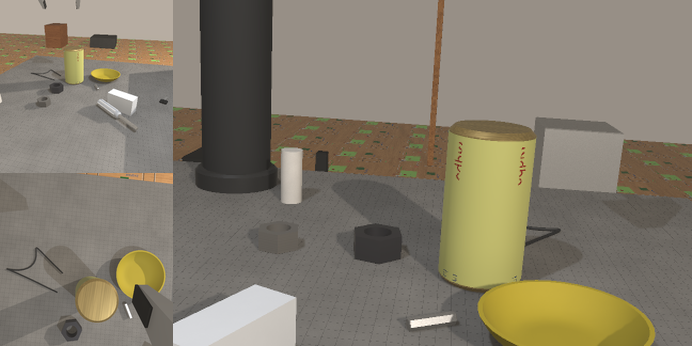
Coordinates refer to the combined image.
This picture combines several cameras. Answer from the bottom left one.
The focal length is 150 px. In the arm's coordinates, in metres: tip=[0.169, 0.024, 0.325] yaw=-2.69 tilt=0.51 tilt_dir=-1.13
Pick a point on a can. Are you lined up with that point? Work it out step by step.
Can: pixel (95, 299)
Going straight down, the gripper lands at: (71, 278)
Offset right in the picture ≈ 0.039 m
Offset up in the picture ≈ -0.025 m
Picture right, in the arm's axes = (cos(yaw), sin(yaw)) = (cos(-2.69), sin(-2.69)) = (-0.900, -0.436)
Picture up, in the arm's axes = (-sin(yaw), cos(yaw)) = (0.436, -0.900)
Move = offset right × picture right + offset up × picture up = 0.039 × (-0.900, -0.436) + (-0.025) × (0.436, -0.900) = (-0.046, 0.005) m
New position = tip + move = (0.169, 0.024) + (-0.046, 0.005) = (0.123, 0.029) m
Length of the move = √((-0.046)² + 0.005²) = 0.046 m
Lined up (within 0.02 m)? 0.046 ≥ 0.02, so no
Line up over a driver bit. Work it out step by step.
Driver bit: pixel (128, 310)
Going straight down, the gripper lands at: (71, 278)
Offset right in the picture ≈ 0.126 m
Offset up in the picture ≈ -0.071 m
Picture right, in the arm's axes = (cos(yaw), sin(yaw)) = (cos(-2.69), sin(-2.69)) = (-0.900, -0.436)
Picture up, in the arm's axes = (-sin(yaw), cos(yaw)) = (0.436, -0.900)
Move = offset right × picture right + offset up × picture up = 0.126 × (-0.900, -0.436) + (-0.071) × (0.436, -0.900) = (-0.144, 0.009) m
New position = tip + move = (0.169, 0.024) + (-0.144, 0.009) = (0.025, 0.033) m
Length of the move = √((-0.144)² + 0.009²) = 0.144 m
Lined up before moving (within 0.02 m)? 0.144 ≥ 0.02, so no
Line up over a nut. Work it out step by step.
Nut: pixel (70, 335)
Going straight down, the gripper lands at: (71, 278)
Offset right in the picture ≈ -0.004 m
Offset up in the picture ≈ -0.121 m
Picture right, in the arm's axes = (cos(yaw), sin(yaw)) = (cos(-2.69), sin(-2.69)) = (-0.900, -0.436)
Picture up, in the arm's axes = (-sin(yaw), cos(yaw)) = (0.436, -0.900)
Move = offset right × picture right + offset up × picture up = -0.004 × (-0.900, -0.436) + (-0.121) × (0.436, -0.900) = (-0.049, 0.111) m
New position = tip + move = (0.169, 0.024) + (-0.049, 0.111) = (0.120, 0.135) m
Length of the move = √((-0.049)² + 0.111²) = 0.121 m
Lined up before moving (within 0.02 m)? 0.121 ≥ 0.02, so no
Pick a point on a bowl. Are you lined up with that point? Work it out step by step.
Bowl: pixel (140, 272)
Going straight down, the gripper lands at: (71, 278)
Offset right in the picture ≈ 0.157 m
Offset up in the picture ≈ 0.014 m
Picture right, in the arm's axes = (cos(yaw), sin(yaw)) = (cos(-2.69), sin(-2.69)) = (-0.900, -0.436)
Picture up, in the arm's axes = (-sin(yaw), cos(yaw)) = (0.436, -0.900)
Move = offset right × picture right + offset up × picture up = 0.157 × (-0.900, -0.436) + 0.014 × (0.436, -0.900) = (-0.135, -0.081) m
New position = tip + move = (0.169, 0.024) + (-0.135, -0.081) = (0.034, -0.057) m
Length of the move = √((-0.135)² + (-0.081)²) = 0.157 m
Lined up (within 0.02 m)? 0.157 ≥ 0.02, so no
